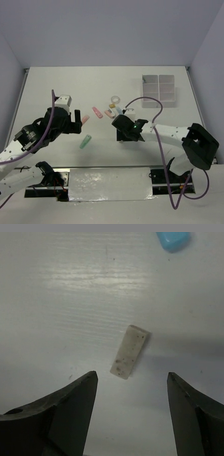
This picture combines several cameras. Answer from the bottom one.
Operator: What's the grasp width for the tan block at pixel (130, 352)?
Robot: 0.022 metres
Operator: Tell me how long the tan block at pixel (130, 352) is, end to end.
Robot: 0.056 metres
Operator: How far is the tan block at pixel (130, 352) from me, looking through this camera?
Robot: 0.204 metres
